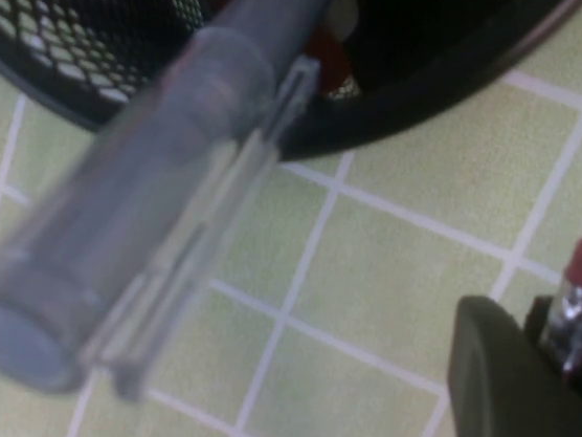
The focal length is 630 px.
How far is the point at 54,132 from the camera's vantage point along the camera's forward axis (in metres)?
0.19

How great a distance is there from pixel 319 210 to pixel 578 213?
0.07 metres

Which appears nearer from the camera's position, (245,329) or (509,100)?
(509,100)

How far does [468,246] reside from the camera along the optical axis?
168 mm

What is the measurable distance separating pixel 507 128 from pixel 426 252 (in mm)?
37

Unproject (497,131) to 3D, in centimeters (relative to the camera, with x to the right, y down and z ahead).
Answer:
(5.2, -2.2, 16.1)

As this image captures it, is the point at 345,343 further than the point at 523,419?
Yes

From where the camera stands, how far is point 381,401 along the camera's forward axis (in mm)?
180

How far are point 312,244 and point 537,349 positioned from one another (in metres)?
0.09

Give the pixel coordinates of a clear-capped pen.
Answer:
(152,201)

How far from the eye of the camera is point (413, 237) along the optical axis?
17.0cm

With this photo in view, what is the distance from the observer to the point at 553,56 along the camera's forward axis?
6.12 inches

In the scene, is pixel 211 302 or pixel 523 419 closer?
pixel 523 419

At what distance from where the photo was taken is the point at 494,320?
10.0 cm

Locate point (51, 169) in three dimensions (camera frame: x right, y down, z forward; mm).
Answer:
(-73, -15, 191)

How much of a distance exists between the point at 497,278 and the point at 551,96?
0.05 meters

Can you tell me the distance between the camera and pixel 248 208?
0.17 meters

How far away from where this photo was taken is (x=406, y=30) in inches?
6.23
